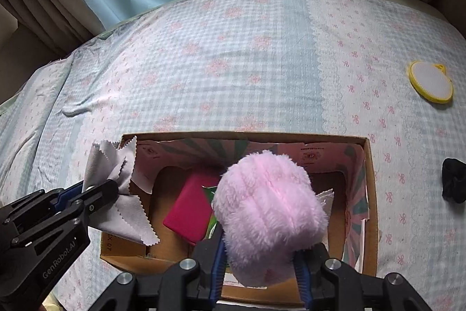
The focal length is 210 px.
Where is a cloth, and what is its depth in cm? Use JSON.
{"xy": [312, 60], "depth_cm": 35.9}
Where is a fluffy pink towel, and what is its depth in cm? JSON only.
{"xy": [270, 213], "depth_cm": 8.9}
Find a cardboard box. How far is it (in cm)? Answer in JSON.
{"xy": [129, 256], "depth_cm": 24.9}
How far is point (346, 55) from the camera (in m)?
0.351
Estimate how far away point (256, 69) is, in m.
0.372
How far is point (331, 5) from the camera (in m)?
0.402
